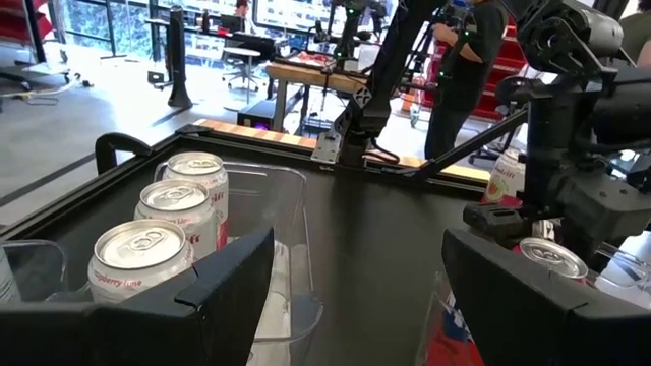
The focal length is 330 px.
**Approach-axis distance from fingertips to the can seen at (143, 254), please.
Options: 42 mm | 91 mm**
91 mm

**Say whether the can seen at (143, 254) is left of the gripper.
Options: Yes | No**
Yes

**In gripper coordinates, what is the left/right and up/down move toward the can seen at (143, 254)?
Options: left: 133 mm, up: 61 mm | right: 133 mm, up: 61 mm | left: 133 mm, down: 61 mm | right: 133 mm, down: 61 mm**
left: 133 mm, down: 61 mm

